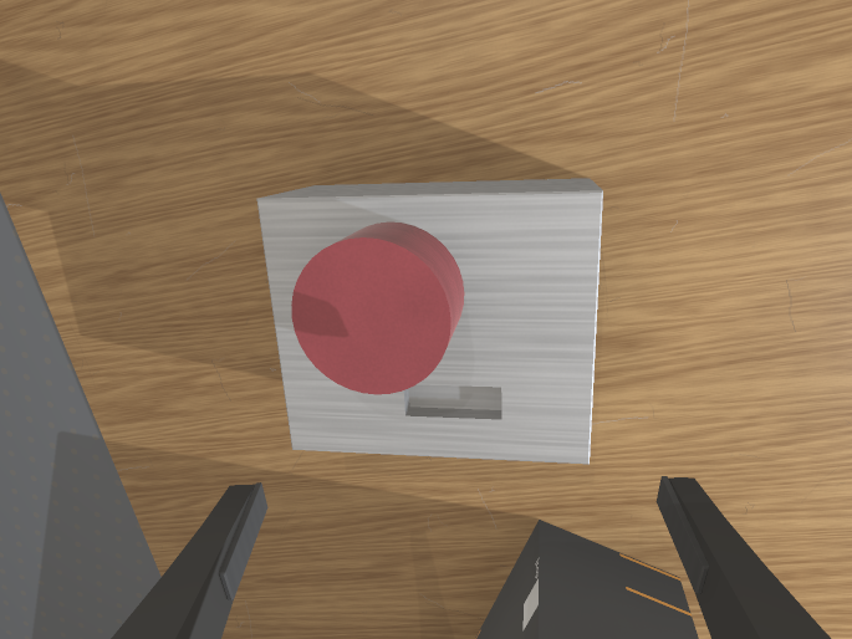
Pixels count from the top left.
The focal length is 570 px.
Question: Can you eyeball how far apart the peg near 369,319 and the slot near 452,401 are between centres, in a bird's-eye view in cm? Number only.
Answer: 4

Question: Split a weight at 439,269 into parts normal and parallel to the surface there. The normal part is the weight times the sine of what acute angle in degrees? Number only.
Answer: 0

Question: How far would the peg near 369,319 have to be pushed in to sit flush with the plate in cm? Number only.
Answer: 3

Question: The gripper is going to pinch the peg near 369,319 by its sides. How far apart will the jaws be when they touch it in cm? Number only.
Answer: 4

